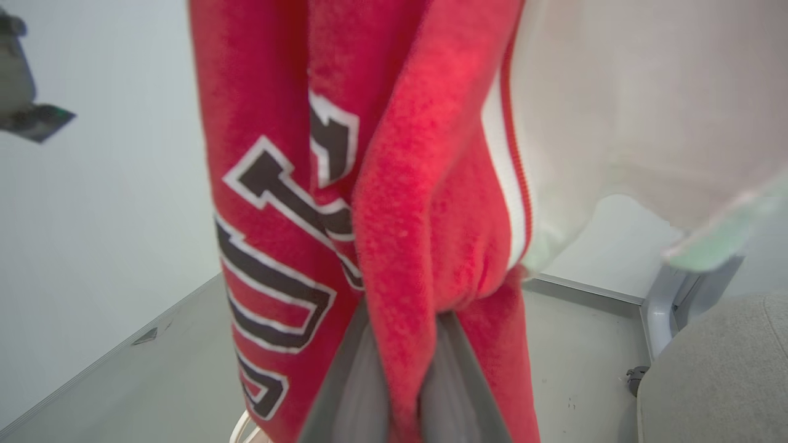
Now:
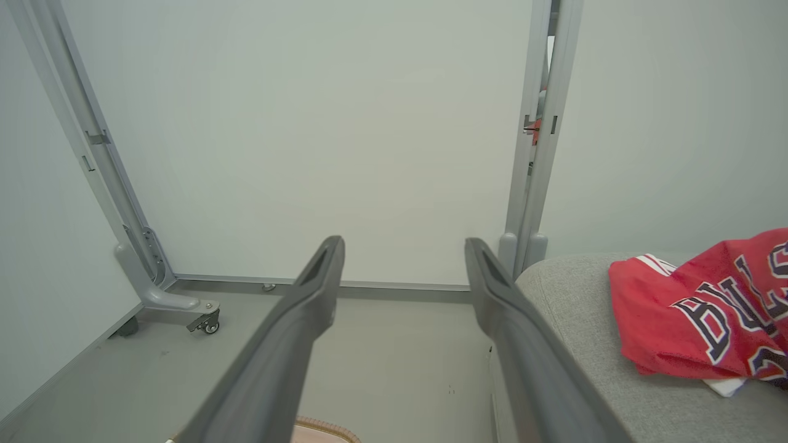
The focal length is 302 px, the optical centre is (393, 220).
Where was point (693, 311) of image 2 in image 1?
out of view
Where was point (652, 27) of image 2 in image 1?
out of view
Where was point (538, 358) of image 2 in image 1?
on the gripper
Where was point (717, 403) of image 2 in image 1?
out of view
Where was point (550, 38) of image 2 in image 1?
out of view
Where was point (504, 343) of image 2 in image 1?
on the gripper
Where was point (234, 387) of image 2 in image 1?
on the gripper
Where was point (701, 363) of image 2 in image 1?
out of view
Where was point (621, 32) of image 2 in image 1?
out of view
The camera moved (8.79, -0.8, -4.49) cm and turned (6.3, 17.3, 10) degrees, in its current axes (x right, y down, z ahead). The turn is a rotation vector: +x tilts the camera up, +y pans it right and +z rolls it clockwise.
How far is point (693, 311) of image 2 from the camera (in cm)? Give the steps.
Same point in image 1: out of view, so can't triangulate
Depth by eye ≈ 23.2 cm
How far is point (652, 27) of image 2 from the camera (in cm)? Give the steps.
Same point in image 1: out of view, so can't triangulate
Depth by eye ≈ 49.7 cm
